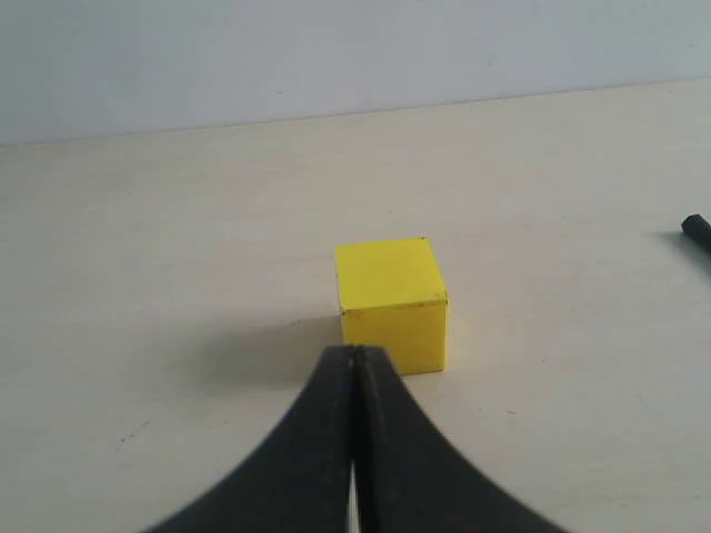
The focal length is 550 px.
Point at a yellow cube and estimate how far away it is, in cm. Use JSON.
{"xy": [391, 285], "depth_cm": 31.1}
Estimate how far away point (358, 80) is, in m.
0.644
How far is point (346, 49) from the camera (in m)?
0.620
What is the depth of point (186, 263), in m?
0.443
